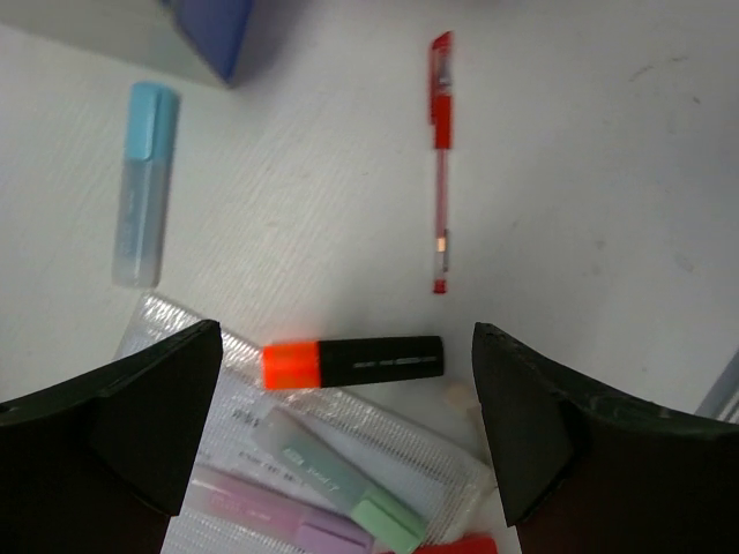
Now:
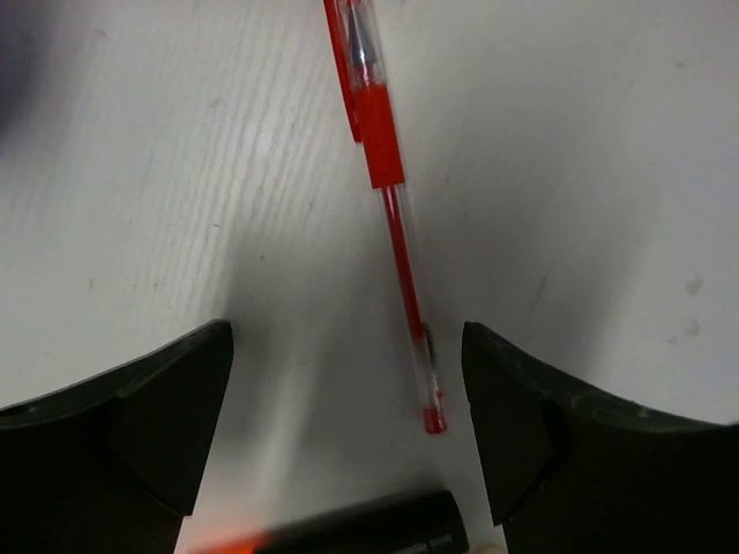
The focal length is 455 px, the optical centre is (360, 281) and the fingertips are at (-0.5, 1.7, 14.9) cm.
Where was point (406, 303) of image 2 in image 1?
[437, 216]
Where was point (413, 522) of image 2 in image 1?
[414, 345]
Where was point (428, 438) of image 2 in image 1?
[434, 295]
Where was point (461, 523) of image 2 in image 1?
[442, 356]
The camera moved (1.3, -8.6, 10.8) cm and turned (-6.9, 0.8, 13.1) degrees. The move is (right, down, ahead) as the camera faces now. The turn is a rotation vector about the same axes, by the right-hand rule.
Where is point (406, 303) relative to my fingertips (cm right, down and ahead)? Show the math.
Match in image 1: (437, 216)
Lens distortion: small
With the camera's turn undone = (437, 216) rotated by (6.9, -0.8, -13.1) degrees = (409, 144)
Parallax in y = 144 - 303 = -159 px
Pixels from centre = 144 - 281 = -137 px
Depth = (focal length × move down - pixels from centre × move ahead) / parallax = (455 × (-8.6) - (-137) × 10.8) / (-159) = (-3913 - (-1479.6)) / (-159) = -2433.4 / (-159) = 15.3 cm
Right of the camera = (x - centre x) × depth / focal length = (406 - 360) × 15.3 / 455 = 1.5 cm
Down from the camera = (y - centre y) × depth / focal length = (303 - 281) × 15.3 / 455 = 0.7 cm
From the fingertips = (right, down, depth) - fingertips = (1.5, 0.7, 15.3) - (-0.5, 1.7, 14.9) = (2.0, -1.0, 0.4) cm
Between the fingers? maybe
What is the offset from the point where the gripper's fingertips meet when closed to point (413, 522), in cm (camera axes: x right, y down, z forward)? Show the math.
Match in image 1: (414, 345)
Lens distortion: small
With the camera's turn undone = (414, 345) rotated by (6.9, -0.8, -13.1) degrees = (414, 277)
Parallax in y = 277 - 522 = -245 px
Pixels from centre = 277 - 281 = -4 px
Depth = (focal length × move down - pixels from centre × move ahead) / parallax = (455 × (-8.6) - (-4) × 10.8) / (-245) = (-3913 - (-43.2)) / (-245) = -3869.8 / (-245) = 15.8 cm
Right of the camera = (x - centre x) × depth / focal length = (413 - 360) × 15.8 / 455 = 1.8 cm
Down from the camera = (y - centre y) × depth / focal length = (522 - 281) × 15.8 / 455 = 8.4 cm
From the fingertips = (right, down, depth) - fingertips = (1.8, 8.4, 15.8) - (-0.5, 1.7, 14.9) = (2.3, 6.7, 0.9) cm
Between the fingers? no
